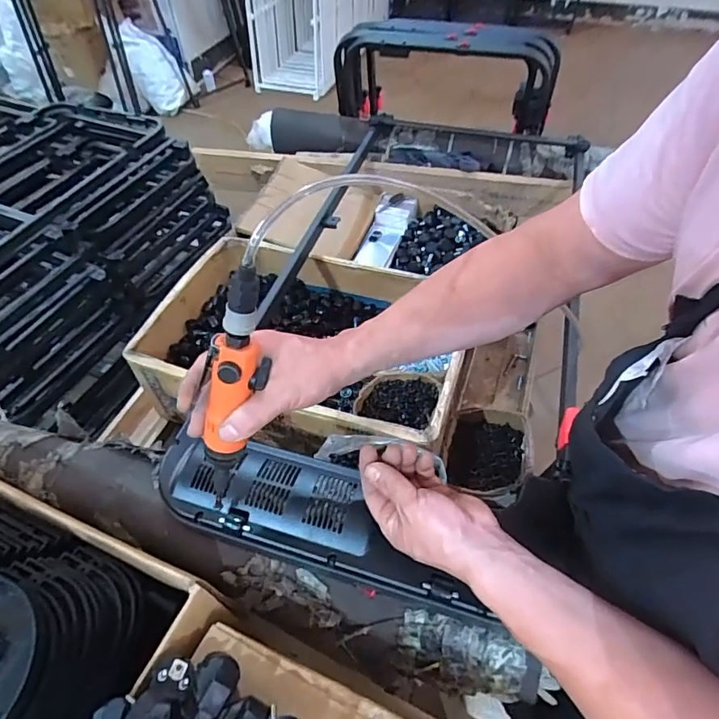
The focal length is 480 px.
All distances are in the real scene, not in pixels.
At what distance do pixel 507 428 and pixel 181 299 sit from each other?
0.637 m

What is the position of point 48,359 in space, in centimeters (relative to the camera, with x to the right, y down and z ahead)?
(-85.6, 0.1, 132.8)

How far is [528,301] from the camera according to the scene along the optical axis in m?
0.465

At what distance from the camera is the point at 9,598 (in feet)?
1.295

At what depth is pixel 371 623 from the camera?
528mm

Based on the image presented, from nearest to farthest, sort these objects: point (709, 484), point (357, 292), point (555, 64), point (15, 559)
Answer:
1. point (709, 484)
2. point (15, 559)
3. point (357, 292)
4. point (555, 64)

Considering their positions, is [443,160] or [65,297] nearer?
[443,160]

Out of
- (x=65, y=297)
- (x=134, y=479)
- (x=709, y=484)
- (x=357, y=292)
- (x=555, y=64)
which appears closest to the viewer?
(x=709, y=484)

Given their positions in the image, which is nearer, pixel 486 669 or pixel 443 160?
pixel 486 669

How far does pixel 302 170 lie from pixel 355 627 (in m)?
0.958

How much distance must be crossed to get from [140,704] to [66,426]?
45.6 centimetres

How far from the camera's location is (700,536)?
29.8cm

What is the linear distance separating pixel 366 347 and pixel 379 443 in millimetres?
242

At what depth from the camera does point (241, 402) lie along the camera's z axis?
1.409ft

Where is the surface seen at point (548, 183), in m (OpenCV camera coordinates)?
(0.421, -0.392, 1.075)

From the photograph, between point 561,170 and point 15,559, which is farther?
point 561,170

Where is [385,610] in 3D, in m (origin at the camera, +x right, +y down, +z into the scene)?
(0.029, 0.276, 0.530)

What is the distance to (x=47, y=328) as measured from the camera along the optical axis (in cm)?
129.4

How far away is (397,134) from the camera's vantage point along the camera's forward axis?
1152 mm

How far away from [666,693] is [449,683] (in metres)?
0.252

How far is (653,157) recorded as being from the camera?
0.337 m

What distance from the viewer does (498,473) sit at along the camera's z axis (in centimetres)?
79.2

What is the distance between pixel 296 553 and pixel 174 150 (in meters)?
1.420
